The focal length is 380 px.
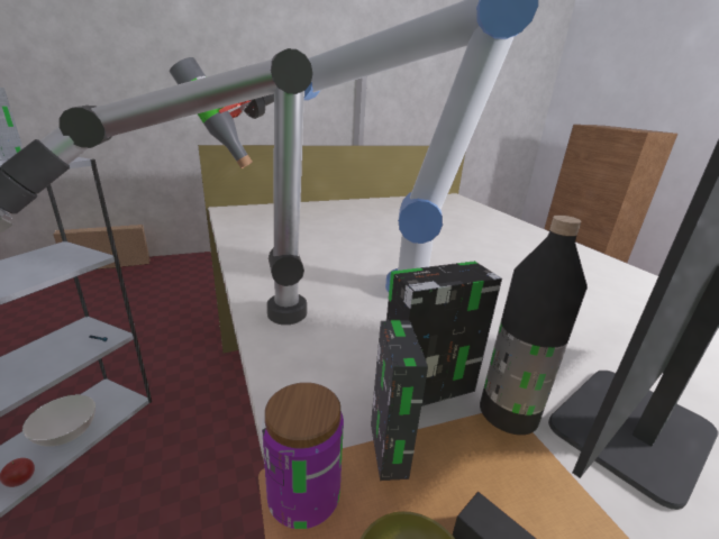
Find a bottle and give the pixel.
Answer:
[212,118]

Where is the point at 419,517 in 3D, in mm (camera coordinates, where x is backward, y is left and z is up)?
(-406, -64, -266)

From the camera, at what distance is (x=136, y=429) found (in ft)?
4.396

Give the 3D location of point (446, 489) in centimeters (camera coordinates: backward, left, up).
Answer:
(-46.5, -10.7, -27.0)

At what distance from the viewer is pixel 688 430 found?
56.0 centimetres

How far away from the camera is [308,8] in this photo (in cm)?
236.9

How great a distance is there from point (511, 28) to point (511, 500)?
717 millimetres

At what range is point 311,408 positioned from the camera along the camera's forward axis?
0.389 m

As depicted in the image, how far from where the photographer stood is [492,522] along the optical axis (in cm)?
38.9

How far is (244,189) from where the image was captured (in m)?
1.477

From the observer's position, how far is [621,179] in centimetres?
212.9

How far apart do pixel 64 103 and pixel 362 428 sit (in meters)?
2.581

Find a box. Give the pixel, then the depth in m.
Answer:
(447,321), 0.528 m

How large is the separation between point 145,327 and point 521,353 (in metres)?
1.904

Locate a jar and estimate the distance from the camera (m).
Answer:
(302, 454), 0.360 m

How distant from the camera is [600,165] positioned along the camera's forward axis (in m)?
2.230

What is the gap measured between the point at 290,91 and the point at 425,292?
0.377m

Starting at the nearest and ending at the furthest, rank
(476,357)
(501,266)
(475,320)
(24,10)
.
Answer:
(475,320) < (476,357) < (501,266) < (24,10)

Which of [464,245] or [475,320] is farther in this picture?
[464,245]

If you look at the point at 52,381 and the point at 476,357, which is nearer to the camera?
the point at 476,357
